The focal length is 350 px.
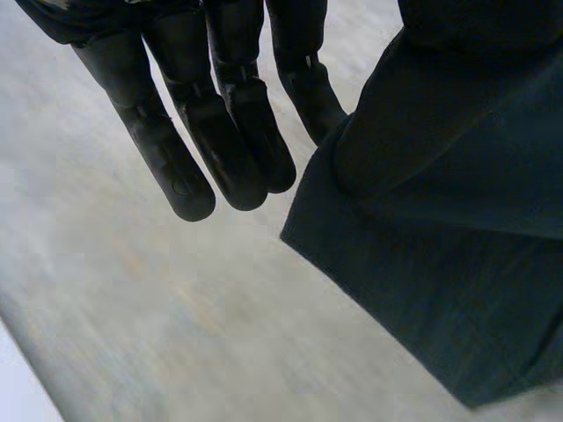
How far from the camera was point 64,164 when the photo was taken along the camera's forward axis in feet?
2.140

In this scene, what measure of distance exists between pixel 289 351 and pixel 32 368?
42.3 cm

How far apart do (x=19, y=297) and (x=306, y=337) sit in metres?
0.498

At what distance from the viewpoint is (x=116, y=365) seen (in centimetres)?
54.9

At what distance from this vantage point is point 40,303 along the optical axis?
58.7 centimetres

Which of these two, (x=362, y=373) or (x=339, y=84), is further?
(x=339, y=84)

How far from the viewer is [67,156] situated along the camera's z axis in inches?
25.84

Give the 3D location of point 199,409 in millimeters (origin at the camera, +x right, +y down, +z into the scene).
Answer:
(-126, 296, 519)

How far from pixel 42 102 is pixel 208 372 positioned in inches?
24.48

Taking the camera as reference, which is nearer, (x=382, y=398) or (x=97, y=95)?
(x=382, y=398)

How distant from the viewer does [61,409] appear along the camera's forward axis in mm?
537

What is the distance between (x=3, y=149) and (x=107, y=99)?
0.223 m

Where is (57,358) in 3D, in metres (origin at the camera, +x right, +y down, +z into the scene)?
(-0.368, 0.237, 0.561)

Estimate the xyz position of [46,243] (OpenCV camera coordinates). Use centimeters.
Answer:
(-42.4, 5.4, 61.5)

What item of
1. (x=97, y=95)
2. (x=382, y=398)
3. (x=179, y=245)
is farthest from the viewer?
(x=97, y=95)

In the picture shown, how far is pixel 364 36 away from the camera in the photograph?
665mm

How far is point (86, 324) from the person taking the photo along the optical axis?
22.45 inches

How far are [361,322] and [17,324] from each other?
0.574m

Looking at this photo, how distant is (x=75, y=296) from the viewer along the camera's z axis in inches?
23.01

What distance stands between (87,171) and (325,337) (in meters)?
0.521

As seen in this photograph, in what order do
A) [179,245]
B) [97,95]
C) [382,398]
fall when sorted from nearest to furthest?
[382,398], [179,245], [97,95]

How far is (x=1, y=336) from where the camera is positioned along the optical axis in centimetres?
55.7

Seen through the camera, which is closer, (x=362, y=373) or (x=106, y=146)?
(x=362, y=373)
